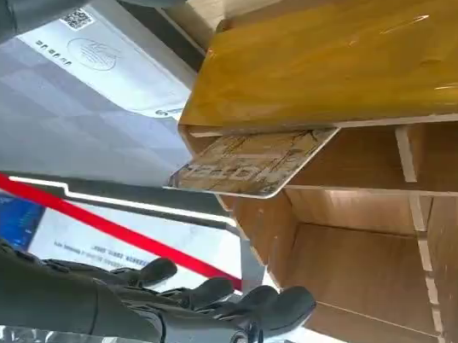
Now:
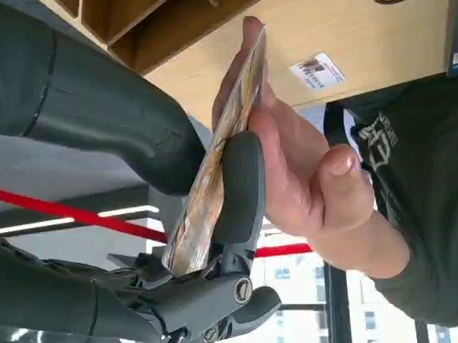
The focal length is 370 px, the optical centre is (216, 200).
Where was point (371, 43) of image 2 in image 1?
out of view
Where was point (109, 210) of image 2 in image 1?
[191, 210]
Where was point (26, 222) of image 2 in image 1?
[114, 196]
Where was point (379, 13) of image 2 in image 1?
out of view
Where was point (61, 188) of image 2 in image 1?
[154, 177]
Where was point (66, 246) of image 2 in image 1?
[143, 230]
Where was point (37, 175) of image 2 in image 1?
[136, 161]
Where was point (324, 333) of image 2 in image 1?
out of view
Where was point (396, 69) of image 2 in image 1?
out of view
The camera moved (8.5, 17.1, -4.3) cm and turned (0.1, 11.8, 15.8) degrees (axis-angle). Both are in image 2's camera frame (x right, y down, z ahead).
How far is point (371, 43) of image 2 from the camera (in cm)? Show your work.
In image 1: out of view, so can't triangulate
Estimated depth ≈ 46.7 cm
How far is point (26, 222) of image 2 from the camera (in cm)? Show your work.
In image 1: (114, 196)
Lens distortion: small
Corrected for the turn = (114, 196) rotated by (-0.1, -11.8, -15.8) degrees = (30, 238)
Parallax in y = 238 - 222 = 16 px
Pixels from centre = 238 - 200 = 38 px
Depth = (focal length * move down - pixels from centre * move ahead) / parallax = (370 * 17.1 - 38 * (-4.3)) / 16 = (6327 - (-163.4)) / 16 = 6490.4 / 16 = 405.6 cm
